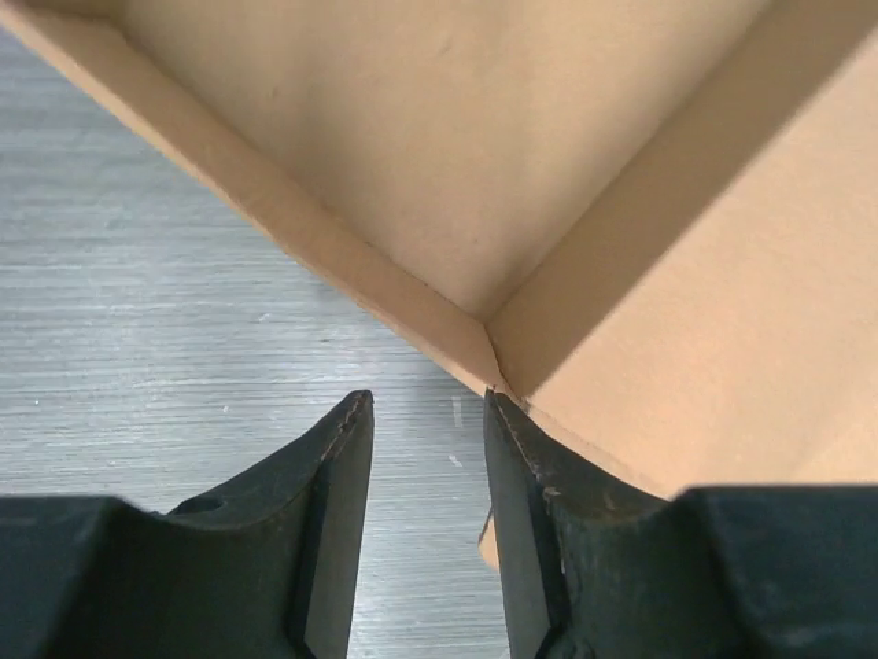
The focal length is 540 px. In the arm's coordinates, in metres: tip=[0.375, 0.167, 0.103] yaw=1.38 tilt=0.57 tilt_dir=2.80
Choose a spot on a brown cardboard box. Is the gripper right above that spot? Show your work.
Brown cardboard box: pixel (605, 202)
Where the gripper would land: (407, 312)
Error right in the image ≈ 0.082 m
Error up in the image ≈ 0.047 m
Image right, in the arm's axes = (cos(yaw), sin(yaw)) = (cos(1.38), sin(1.38)) = (0.190, 0.982)
Image up, in the arm's axes = (-sin(yaw), cos(yaw)) = (-0.982, 0.190)
Move = error right · image right + error up · image up = 0.082 · (0.190, 0.982) + 0.047 · (-0.982, 0.190) = (-0.031, 0.089) m
Target = tip + move = (0.375, 0.167) + (-0.031, 0.089) = (0.344, 0.256) m
Distance to move = √((-0.031)² + 0.089²) = 0.094 m
Lined up (within 0.02 m)? 0.094 ≥ 0.02, so no
